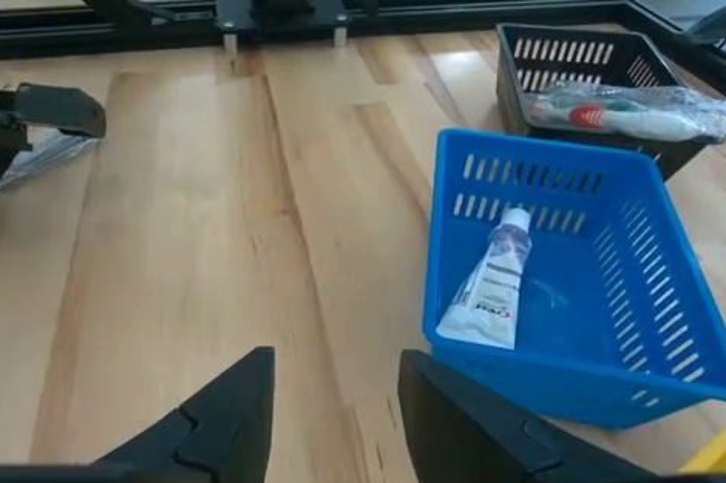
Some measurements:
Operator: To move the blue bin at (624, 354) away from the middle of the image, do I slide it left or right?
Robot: Right.
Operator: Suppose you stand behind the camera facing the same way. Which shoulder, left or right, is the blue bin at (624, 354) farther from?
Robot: Left.
